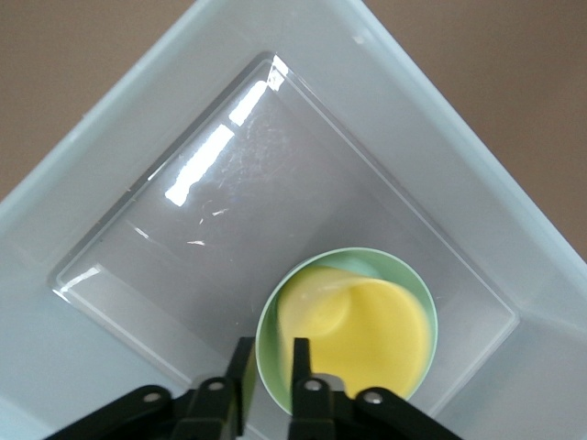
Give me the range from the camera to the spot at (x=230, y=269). 0.250 m
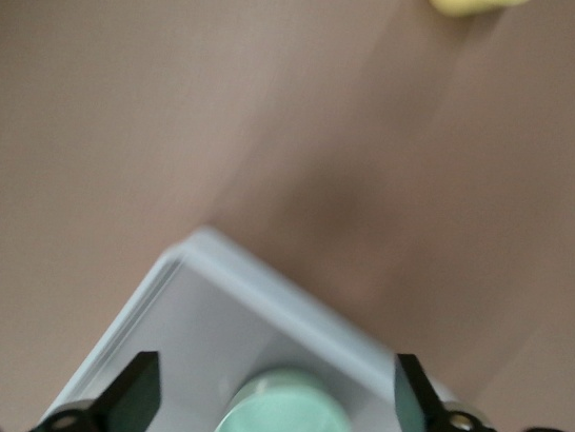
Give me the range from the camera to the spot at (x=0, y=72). 0.316 m
